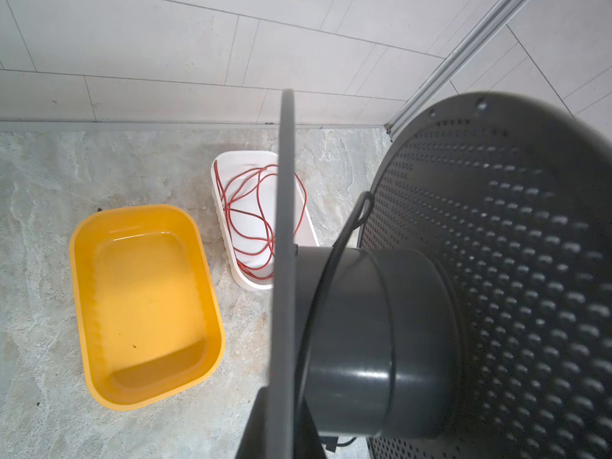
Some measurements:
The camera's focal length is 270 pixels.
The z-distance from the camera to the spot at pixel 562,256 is 7.1 cm.
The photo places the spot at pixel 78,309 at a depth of 28.3 cm.
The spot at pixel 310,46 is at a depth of 54.5 cm.
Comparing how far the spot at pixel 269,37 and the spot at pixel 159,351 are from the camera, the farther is the spot at pixel 269,37.
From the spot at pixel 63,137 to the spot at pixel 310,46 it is 47.2 cm.
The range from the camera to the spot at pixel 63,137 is 41.3 cm.
